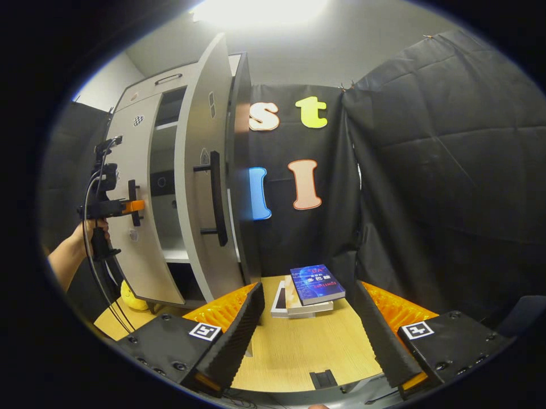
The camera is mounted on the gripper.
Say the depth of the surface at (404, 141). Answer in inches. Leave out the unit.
20.6

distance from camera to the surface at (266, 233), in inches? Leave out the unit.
37.7

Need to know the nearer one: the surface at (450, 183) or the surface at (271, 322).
surface at (450, 183)

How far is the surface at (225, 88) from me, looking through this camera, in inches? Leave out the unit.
14.7

